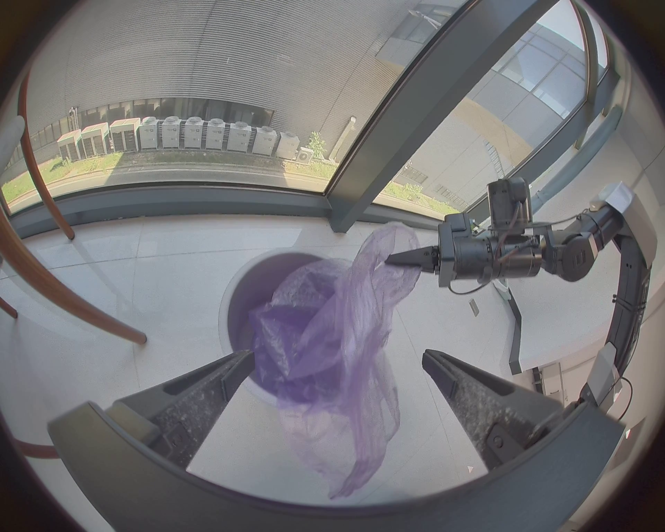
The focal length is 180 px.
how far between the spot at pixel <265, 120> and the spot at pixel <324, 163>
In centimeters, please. Approx. 25.2 cm
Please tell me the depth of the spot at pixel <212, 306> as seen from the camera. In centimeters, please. Approx. 36.8 cm
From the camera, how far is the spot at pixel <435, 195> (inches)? Approx. 40.6 in
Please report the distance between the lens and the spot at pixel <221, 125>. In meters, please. Approx. 0.358 m
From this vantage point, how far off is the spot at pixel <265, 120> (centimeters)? Approx. 39.7 cm
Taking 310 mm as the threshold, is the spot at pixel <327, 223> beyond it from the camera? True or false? True
